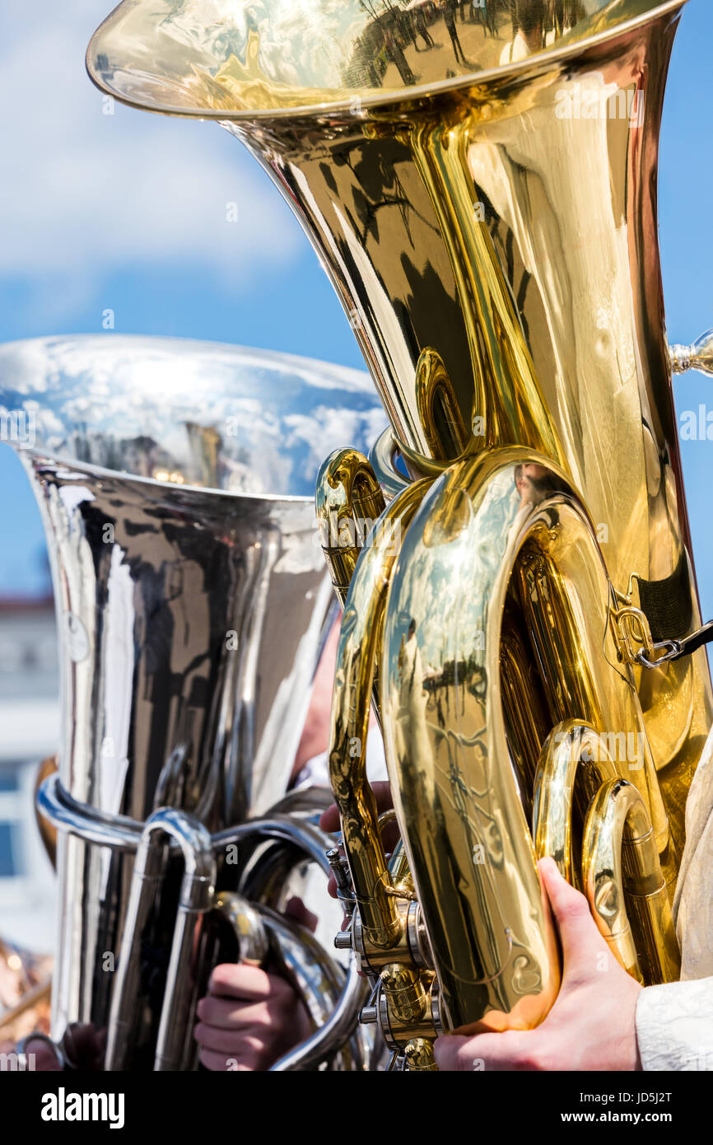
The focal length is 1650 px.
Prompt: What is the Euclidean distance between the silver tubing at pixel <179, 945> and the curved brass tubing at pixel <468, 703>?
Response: approximately 2.3 ft

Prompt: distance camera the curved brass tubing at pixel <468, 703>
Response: approximately 3.2 ft

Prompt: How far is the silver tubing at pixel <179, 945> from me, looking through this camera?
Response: approximately 5.2 ft

